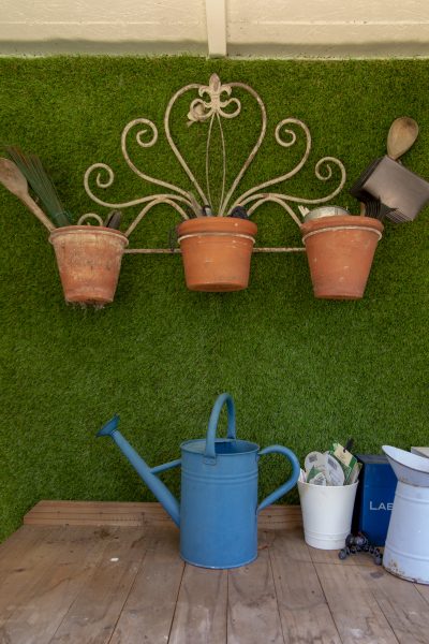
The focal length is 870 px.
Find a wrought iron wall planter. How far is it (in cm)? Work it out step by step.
Position in the image: (197, 194)
Edge pixels: (86, 171), (335, 158)
Size in pixels = √((335 − 86)² + (171 − 158)²) = 249 px
Actual size ≈ 57.8 cm
Distance = focal length × actual size ÷ size in pixels = 870 × 57.8 ÷ 249 = 202.0 cm
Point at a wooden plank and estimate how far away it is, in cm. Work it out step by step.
Position in the image: (137, 515)
Edge pixels: (28, 513), (300, 517)
Size in pixels = √((300 − 28)² + (517 − 513)²) = 272 px
Actual size ≈ 61.5 cm
Distance = focal length × actual size ÷ size in pixels = 870 × 61.5 ÷ 272 = 196.7 cm
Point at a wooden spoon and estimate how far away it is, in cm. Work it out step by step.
Position in the image: (401, 136)
Edge pixels: (391, 158), (409, 117)
Size in pixels = √((409 − 391)² + (158 − 117)²) = 45 px
Actual size ≈ 9.9 cm
Distance = focal length × actual size ÷ size in pixels = 870 × 9.9 ÷ 45 = 191.4 cm
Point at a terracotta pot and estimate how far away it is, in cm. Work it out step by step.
Position in the image: (341, 254)
Edge pixels: (331, 298), (349, 215)
Size in pixels = √((349 − 331)² + (298 − 215)²) = 85 px
Actual size ≈ 17.8 cm
Distance = focal length × actual size ÷ size in pixels = 870 × 17.8 ÷ 85 = 182.2 cm
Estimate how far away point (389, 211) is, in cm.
185.2
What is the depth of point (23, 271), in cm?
202.6
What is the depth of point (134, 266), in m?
2.019
